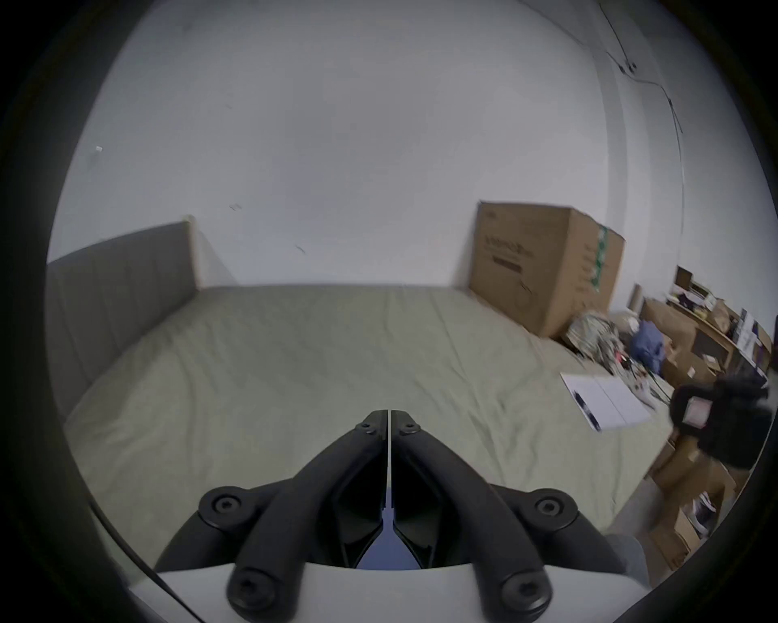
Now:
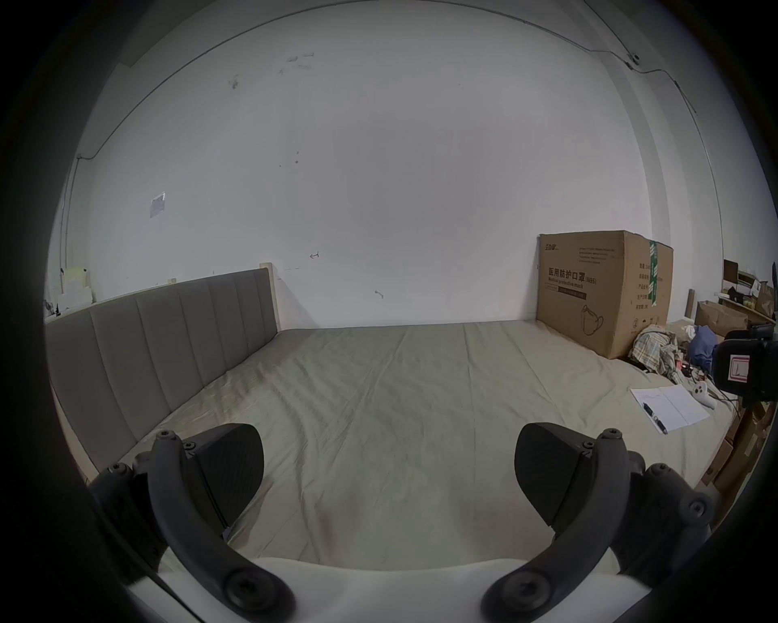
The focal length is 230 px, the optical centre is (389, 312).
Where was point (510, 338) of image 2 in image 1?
[435, 304]
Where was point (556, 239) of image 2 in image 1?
[497, 208]
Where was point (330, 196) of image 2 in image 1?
[259, 144]
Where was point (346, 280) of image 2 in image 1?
[267, 235]
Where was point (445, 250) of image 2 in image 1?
[375, 208]
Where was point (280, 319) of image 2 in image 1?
[200, 276]
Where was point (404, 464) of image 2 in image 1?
[287, 440]
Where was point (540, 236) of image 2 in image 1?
[480, 203]
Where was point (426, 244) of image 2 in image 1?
[355, 199]
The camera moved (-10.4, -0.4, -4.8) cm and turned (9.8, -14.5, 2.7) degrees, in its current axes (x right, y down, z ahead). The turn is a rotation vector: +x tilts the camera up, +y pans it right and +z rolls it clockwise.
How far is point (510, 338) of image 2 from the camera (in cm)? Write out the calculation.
Same point in image 1: (435, 304)
Lens distortion: too large to triangulate
Estimated depth ≈ 92.7 cm
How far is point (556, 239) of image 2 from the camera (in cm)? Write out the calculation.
Same point in image 1: (497, 208)
Lens distortion: too large to triangulate
Estimated depth ≈ 94.0 cm
